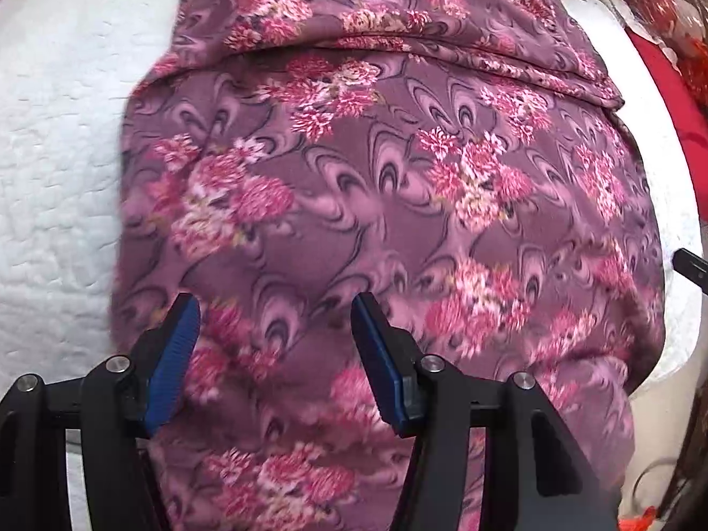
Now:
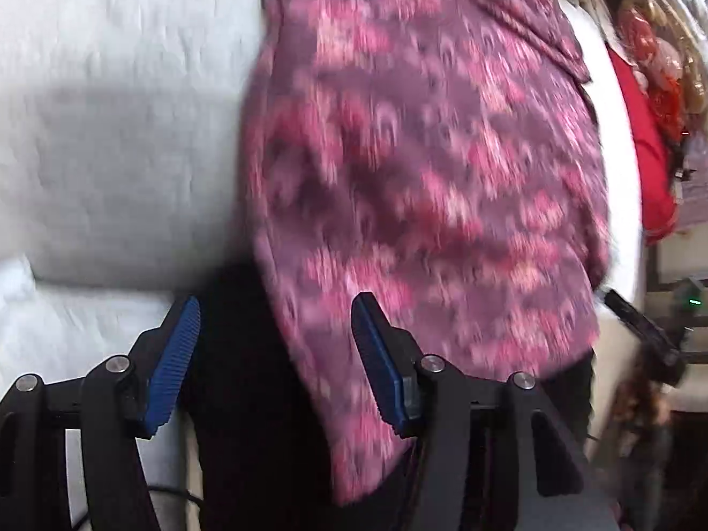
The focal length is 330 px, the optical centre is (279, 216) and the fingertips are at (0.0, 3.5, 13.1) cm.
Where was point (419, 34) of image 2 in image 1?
[341, 151]
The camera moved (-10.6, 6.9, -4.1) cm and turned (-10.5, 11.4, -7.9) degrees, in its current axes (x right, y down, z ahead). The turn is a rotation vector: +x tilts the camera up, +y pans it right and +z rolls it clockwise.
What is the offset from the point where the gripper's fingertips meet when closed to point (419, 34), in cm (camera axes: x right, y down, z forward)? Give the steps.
In image 1: (341, 151)
Lens distortion: too large to triangulate
Depth by eye ≈ 18.9 cm
Right of the camera ≈ 9.7 cm
Down from the camera ≈ -12.6 cm
From the fingertips = (right, down, depth) - fingertips = (9.7, -12.6, 18.9) - (0.0, 3.5, 13.1) = (9.7, -16.1, 5.8) cm
Between the fingers? no
